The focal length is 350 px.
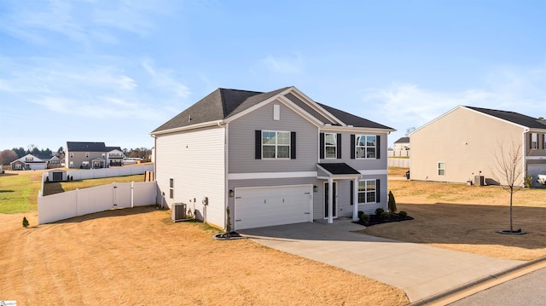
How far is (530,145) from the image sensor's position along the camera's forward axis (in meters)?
35.0

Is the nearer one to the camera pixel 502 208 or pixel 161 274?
pixel 161 274

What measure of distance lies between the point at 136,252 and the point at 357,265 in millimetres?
8383

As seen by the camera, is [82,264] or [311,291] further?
[82,264]

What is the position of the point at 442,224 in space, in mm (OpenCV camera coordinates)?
(9366, 3964, 19484)

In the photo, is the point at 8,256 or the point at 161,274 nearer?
the point at 161,274

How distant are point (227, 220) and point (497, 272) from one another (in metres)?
10.7

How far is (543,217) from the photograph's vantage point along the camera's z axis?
21.2 m

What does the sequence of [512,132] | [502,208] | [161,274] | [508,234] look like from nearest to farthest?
[161,274]
[508,234]
[502,208]
[512,132]

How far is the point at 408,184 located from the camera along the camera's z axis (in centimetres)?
4047

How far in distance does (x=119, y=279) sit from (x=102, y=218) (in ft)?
39.2

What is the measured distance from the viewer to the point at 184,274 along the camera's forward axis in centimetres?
1086

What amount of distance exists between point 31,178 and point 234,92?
4646 centimetres

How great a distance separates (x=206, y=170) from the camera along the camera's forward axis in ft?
62.5

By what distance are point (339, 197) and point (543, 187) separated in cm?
2517

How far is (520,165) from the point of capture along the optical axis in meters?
34.1

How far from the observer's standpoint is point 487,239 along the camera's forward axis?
15812mm

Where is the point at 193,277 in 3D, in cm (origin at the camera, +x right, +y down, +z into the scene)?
(-240, 375, 1059)

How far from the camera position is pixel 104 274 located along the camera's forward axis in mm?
11156

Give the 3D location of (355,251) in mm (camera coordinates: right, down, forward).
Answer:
(3159, 3797, 13516)

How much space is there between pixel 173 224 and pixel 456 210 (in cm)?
1934

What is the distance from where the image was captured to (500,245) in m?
14.5

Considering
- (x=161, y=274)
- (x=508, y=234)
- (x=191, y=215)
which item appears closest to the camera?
(x=161, y=274)
